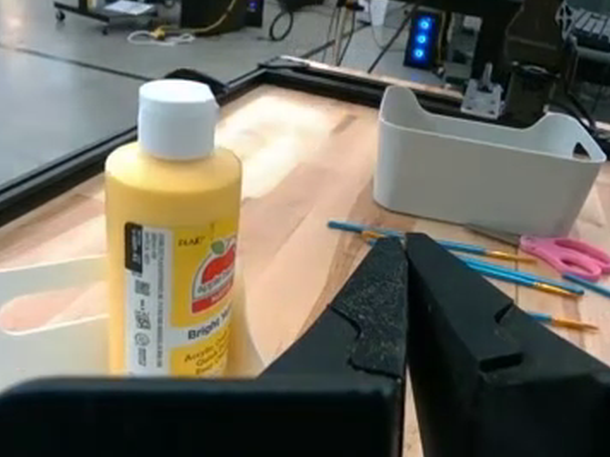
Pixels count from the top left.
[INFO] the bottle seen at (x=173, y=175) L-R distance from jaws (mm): left by 69
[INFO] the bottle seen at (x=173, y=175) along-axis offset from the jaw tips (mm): 79
